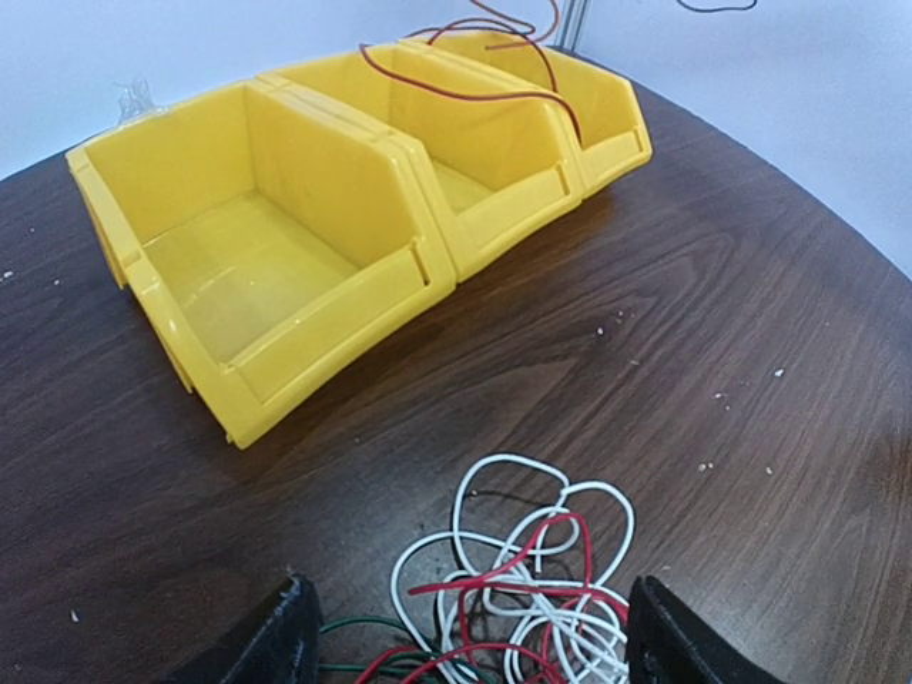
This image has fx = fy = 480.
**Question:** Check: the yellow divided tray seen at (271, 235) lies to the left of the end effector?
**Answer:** Yes

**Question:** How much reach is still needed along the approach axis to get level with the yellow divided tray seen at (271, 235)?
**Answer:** 198 millimeters

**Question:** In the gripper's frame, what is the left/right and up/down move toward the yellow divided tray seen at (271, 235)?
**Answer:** Left: 117 millimeters / up: 45 millimeters

